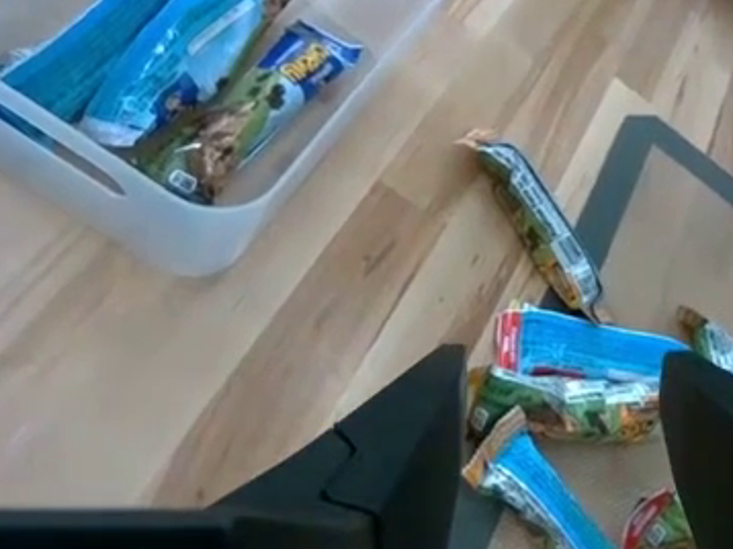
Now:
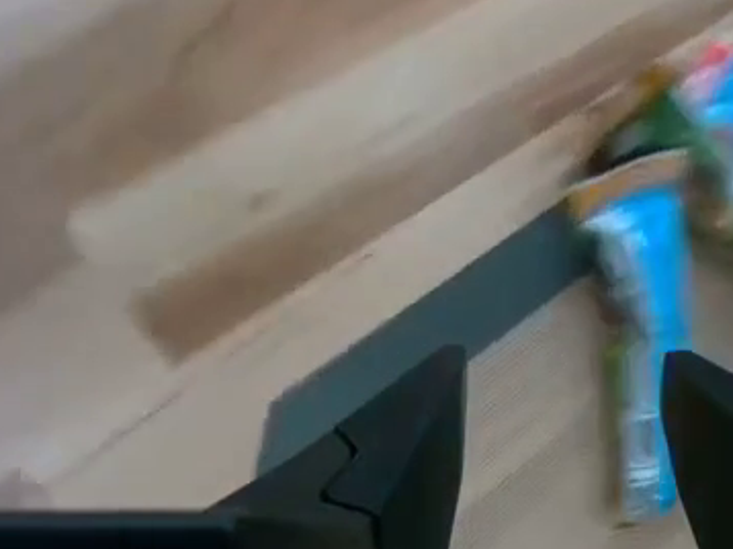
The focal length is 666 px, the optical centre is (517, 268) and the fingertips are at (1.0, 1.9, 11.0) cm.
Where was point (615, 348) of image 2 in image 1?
out of view
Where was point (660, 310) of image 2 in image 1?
[560, 512]
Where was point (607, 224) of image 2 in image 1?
[497, 477]
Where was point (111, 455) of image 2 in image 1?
out of view
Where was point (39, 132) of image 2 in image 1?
out of view
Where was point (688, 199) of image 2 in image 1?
[537, 432]
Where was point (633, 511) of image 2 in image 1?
out of view
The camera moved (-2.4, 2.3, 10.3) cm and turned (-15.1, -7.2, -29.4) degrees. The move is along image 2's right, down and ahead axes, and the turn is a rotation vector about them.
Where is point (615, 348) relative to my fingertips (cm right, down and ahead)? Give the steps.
Same point in image 1: out of view, so can't triangulate
Depth ≈ 21.3 cm
Right of the camera = (x - centre x) * depth / focal length = (615 - 517) * 21.3 / 666 = 3.1 cm
Down from the camera = (y - centre y) * depth / focal length = (348 - 268) * 21.3 / 666 = 2.6 cm
From the fingertips = (right, down, depth) - fingertips = (3.1, 2.6, 21.3) - (1.0, 1.9, 11.0) = (2.1, 0.7, 10.3) cm
Between the fingers? no
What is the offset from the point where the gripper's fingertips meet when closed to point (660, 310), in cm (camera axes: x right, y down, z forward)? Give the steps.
Same point in image 1: (560, 512)
Lens distortion: small
Without the rotation = (560, 512) rotated by (15.1, 7.2, 29.4) degrees = (560, 345)
Parallax in x = 560 - 660 = -100 px
Pixels from centre = 560 - 517 = 43 px
Depth = (focal length * move right - pixels from centre * move ahead) / parallax = (666 * (-2.4) - 43 * 10.3) / (-100) = (-1598.4 - 442.9) / (-100) = -2041.3 / (-100) = 20.4 cm
Right of the camera = (x - centre x) * depth / focal length = (660 - 517) * 20.4 / 666 = 4.4 cm
Down from the camera = (y - centre y) * depth / focal length = (310 - 268) * 20.4 / 666 = 1.3 cm
From the fingertips = (right, down, depth) - fingertips = (4.4, 1.3, 20.4) - (1.0, 1.9, 11.0) = (3.4, -0.6, 9.4) cm
Between the fingers? no
